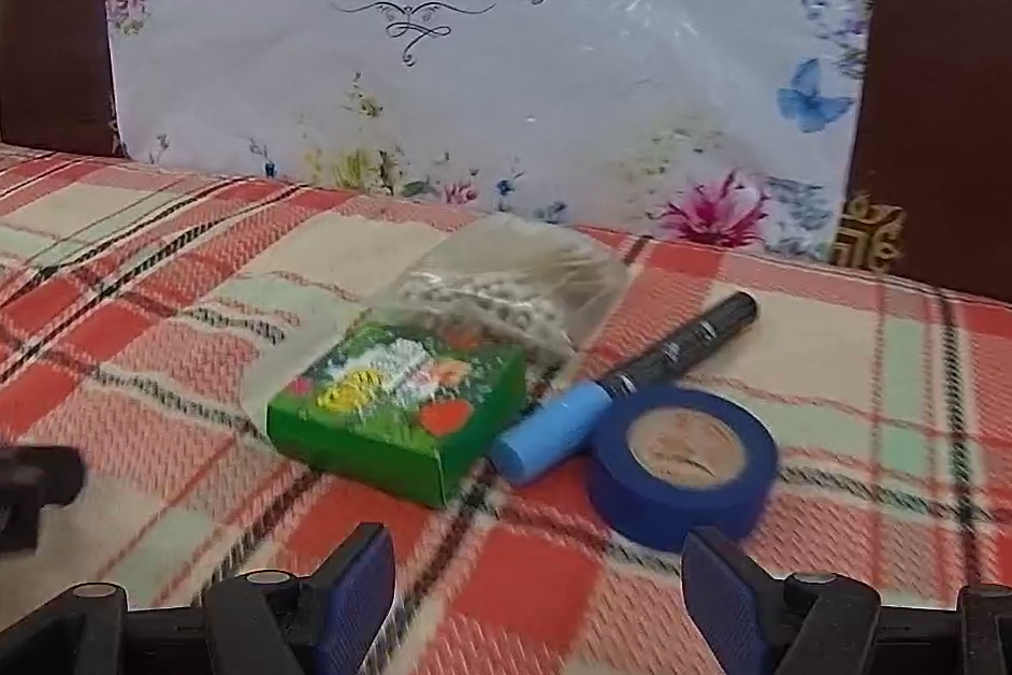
- 9 cm: is the blue tape roll at pixel column 680, row 458 wider than that? Answer yes or no.
- No.
- Does the green flowered box measure less than 14 cm from side to side? Answer yes or no.
- Yes.
- Out of the blue tape roll at pixel column 680, row 458 and the plaid bedspread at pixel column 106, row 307, which is closer in?
- The blue tape roll.
- Calculate the distance from the blue cap at pixel column 561, row 425 to the green flowered box at pixel column 400, row 410. I need it in centimeters.
- 4.7 cm.
